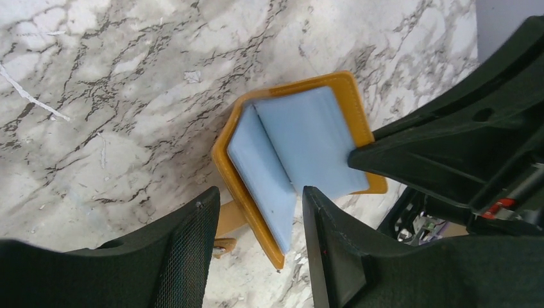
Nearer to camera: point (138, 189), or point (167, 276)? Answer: point (167, 276)
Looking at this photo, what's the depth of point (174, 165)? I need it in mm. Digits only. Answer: 179
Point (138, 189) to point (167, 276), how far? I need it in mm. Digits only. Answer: 109
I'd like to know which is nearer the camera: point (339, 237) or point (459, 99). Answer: point (339, 237)
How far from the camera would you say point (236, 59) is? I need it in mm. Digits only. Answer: 195
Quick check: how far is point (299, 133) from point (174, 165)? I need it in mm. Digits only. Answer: 84
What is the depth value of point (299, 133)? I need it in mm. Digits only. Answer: 184
